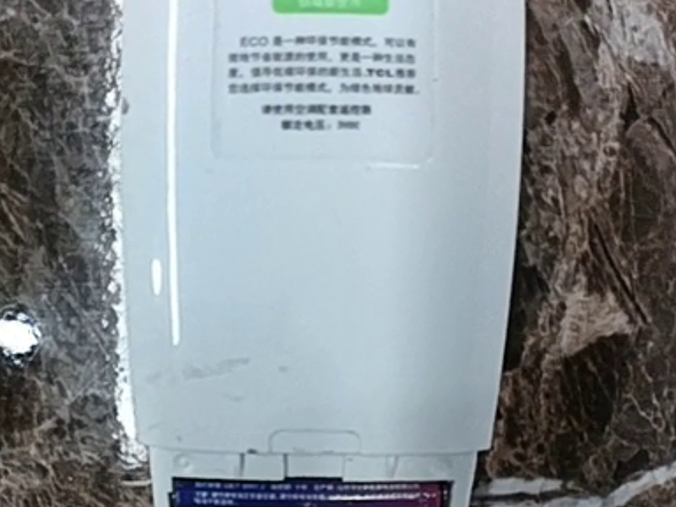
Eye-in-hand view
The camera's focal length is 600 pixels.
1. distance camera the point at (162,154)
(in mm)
Close to 77 mm.
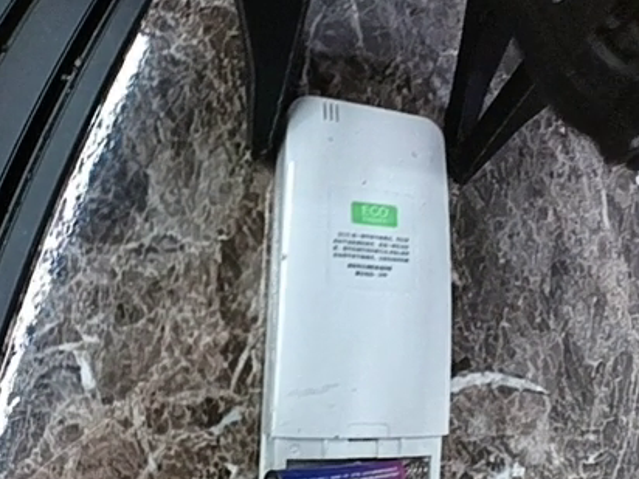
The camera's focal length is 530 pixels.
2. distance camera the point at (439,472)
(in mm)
Close to 147 mm.
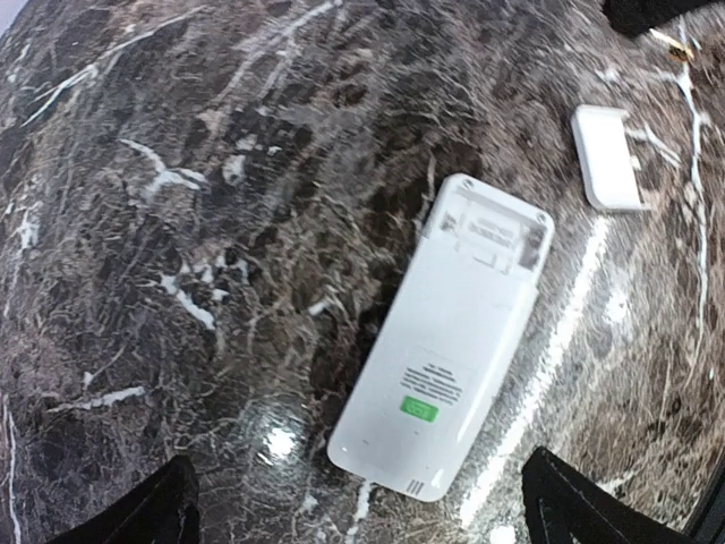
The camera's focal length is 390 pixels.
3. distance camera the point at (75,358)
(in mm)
Close to 182 mm.
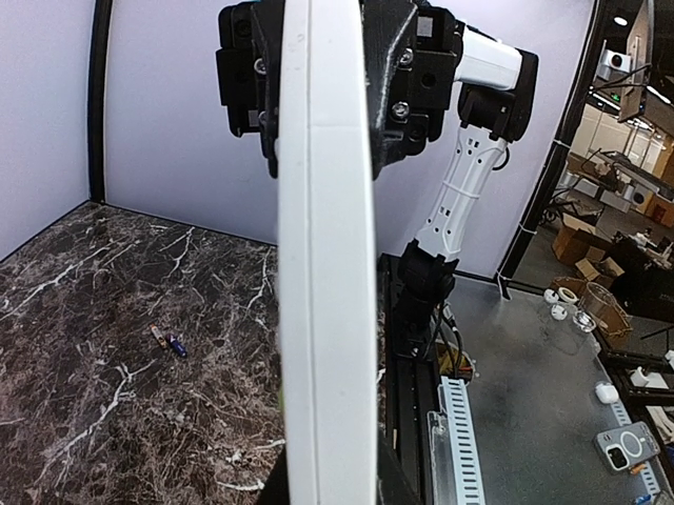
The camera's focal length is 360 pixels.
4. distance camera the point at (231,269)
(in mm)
Close to 634 mm.
